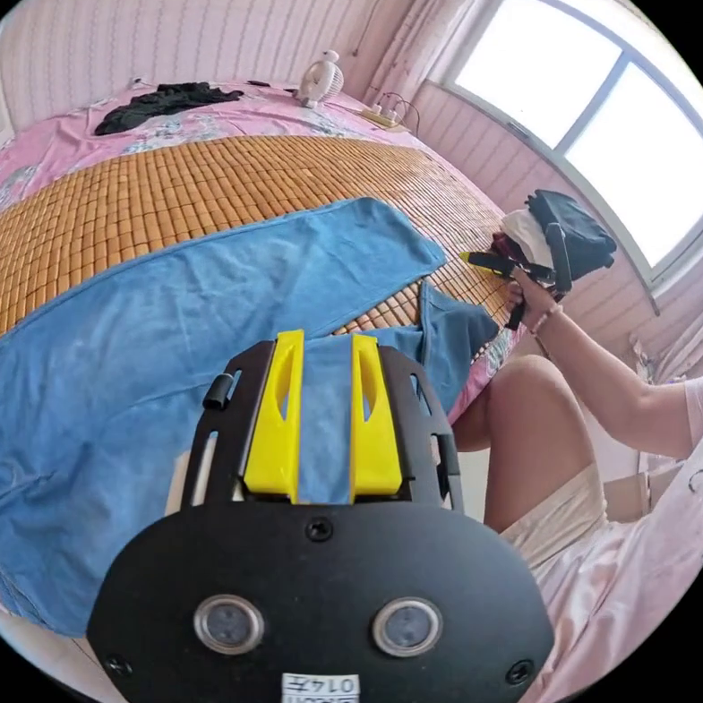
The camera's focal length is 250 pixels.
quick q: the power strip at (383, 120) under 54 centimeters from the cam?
No.
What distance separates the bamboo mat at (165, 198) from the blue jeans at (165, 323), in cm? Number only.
38.7
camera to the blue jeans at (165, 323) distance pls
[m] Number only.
0.347
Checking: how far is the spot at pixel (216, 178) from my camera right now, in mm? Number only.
538
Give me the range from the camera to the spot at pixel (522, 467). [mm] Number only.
411
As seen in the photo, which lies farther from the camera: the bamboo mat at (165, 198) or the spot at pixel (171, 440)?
bamboo mat at (165, 198)
